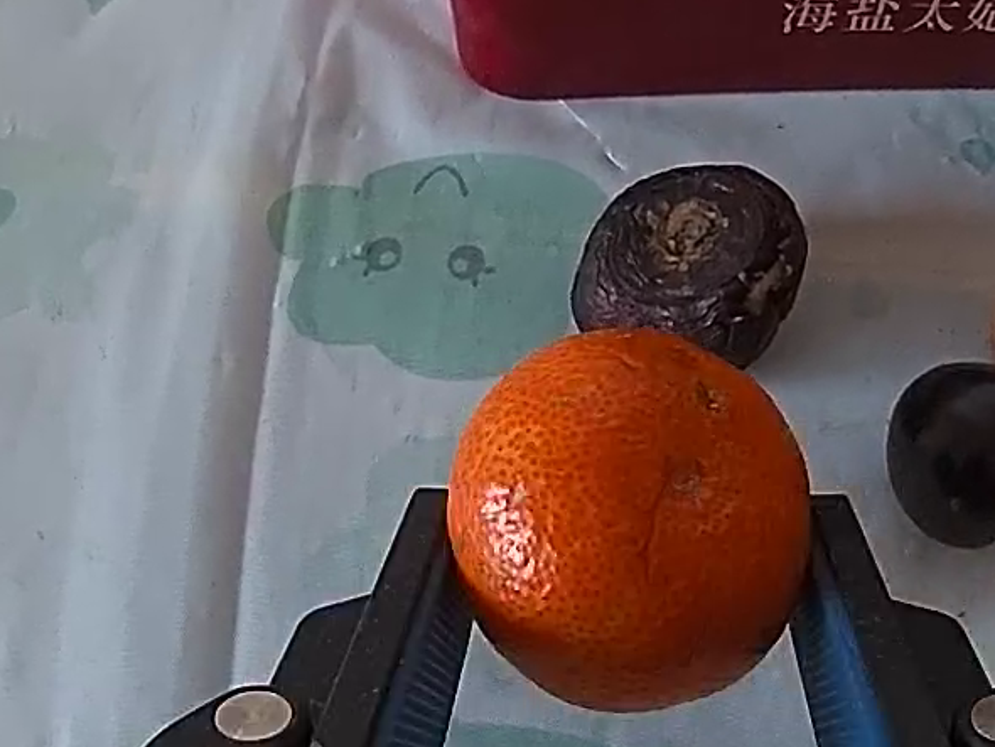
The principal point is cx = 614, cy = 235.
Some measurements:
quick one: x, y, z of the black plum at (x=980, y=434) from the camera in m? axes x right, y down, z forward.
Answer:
(0.048, 0.026, 0.135)
